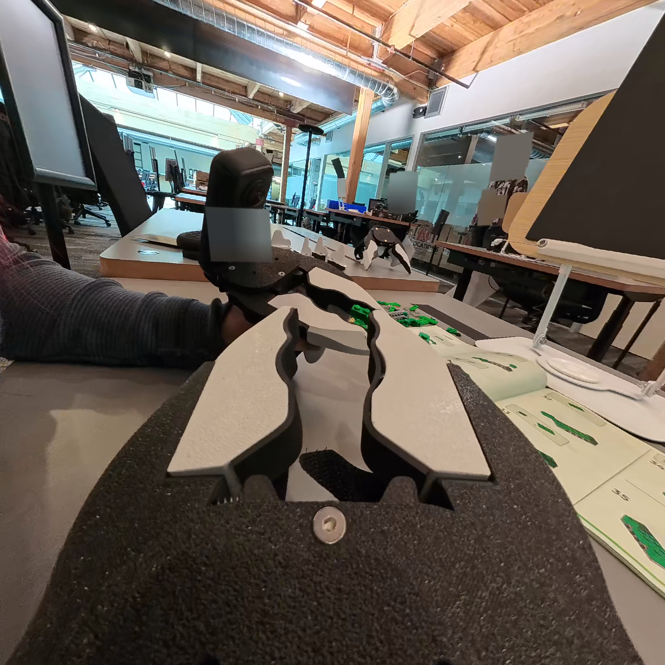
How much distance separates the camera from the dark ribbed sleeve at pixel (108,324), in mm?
244 millimetres.
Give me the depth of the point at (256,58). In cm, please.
405.0 centimetres.
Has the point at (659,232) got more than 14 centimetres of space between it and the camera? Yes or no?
Yes.
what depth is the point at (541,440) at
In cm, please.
25.5 centimetres.
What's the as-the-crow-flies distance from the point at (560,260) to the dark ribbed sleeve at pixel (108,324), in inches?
21.4 inches.
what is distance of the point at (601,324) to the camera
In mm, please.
3100 millimetres.
